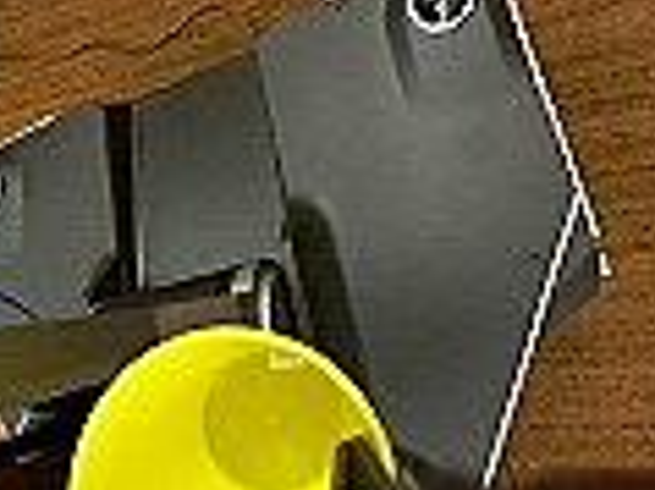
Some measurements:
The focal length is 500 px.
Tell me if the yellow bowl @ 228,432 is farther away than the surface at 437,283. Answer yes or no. no
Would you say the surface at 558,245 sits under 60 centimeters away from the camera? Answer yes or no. yes
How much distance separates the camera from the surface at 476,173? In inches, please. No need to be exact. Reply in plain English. The estimated depth of the surface at 476,173 from the camera is 16 inches.
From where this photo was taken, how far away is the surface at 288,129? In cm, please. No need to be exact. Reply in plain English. The surface at 288,129 is at a depth of 47 centimeters.
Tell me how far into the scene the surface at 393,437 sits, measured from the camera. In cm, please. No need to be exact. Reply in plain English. The distance from the camera to the surface at 393,437 is 39 centimeters.
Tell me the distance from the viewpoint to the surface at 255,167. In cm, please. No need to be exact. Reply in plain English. Relative to the camera, the surface at 255,167 sits at a depth of 51 centimeters.
